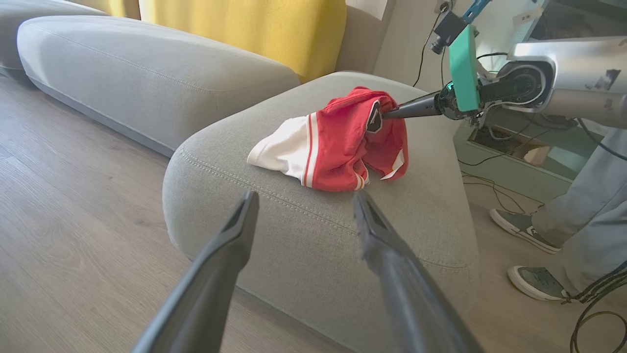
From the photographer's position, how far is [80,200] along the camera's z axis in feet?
2.181

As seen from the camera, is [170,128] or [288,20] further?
[288,20]

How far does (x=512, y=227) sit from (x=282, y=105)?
1.054m

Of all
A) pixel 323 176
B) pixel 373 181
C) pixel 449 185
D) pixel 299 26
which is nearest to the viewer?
pixel 323 176

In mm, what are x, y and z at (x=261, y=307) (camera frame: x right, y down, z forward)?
(-114, 310, 535)

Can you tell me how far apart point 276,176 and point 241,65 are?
586mm

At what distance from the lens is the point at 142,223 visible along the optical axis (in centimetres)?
65.1

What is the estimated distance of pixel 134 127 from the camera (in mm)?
797

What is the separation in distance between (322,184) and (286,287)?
18.7 cm

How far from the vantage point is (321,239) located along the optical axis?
34.0 centimetres

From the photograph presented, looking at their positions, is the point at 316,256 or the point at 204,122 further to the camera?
the point at 204,122

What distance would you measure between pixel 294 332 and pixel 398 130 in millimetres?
463

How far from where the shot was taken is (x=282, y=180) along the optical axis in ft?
1.232

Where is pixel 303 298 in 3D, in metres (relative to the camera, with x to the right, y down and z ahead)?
(-0.014, 0.209, 0.386)

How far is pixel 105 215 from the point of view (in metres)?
0.644

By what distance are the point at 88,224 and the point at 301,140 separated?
25.63 inches

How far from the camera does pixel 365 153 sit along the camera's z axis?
0.403m

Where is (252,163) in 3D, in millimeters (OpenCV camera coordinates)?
(-96, -9, 384)

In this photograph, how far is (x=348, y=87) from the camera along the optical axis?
2.692 feet

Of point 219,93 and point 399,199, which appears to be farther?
point 219,93

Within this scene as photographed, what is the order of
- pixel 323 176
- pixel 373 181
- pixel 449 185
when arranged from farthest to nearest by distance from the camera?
pixel 449 185 > pixel 373 181 > pixel 323 176

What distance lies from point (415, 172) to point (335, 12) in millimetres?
888

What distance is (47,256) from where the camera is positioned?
522 mm
